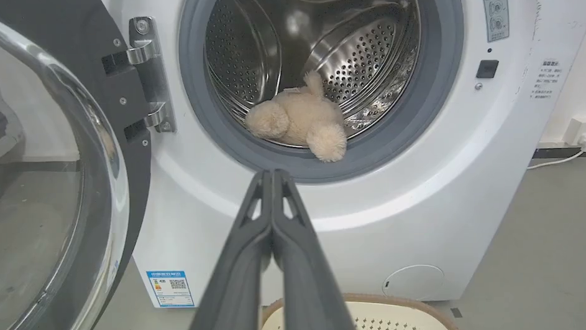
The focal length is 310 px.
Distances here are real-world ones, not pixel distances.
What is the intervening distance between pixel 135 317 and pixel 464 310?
2.169ft

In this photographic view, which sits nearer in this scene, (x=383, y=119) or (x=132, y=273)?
(x=383, y=119)

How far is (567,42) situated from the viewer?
34.1 cm

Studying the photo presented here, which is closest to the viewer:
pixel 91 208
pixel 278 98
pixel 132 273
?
pixel 91 208

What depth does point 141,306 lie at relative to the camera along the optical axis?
61.6cm

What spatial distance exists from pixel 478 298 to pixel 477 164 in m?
0.378

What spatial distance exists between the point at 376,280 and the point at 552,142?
0.939m

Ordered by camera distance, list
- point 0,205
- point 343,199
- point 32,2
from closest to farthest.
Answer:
point 32,2 → point 0,205 → point 343,199

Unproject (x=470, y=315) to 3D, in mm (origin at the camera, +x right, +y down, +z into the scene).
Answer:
(353, 300, 613)

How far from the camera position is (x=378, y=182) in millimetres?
461

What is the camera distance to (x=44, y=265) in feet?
0.895

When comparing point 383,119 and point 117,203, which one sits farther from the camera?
point 383,119

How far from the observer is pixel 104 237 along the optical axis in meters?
0.245

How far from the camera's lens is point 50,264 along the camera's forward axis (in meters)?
0.276

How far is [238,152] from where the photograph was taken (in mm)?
425

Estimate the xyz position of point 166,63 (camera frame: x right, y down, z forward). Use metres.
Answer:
(-0.152, -0.121, 0.355)

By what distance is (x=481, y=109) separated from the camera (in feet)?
1.321

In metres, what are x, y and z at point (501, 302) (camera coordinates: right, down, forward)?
(0.430, 0.285, 0.634)

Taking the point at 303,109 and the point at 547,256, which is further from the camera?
the point at 547,256

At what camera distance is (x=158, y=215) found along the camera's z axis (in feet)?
1.487

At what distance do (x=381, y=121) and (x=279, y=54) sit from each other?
343mm

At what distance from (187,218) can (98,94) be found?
236 mm

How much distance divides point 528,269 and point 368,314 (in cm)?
47.1
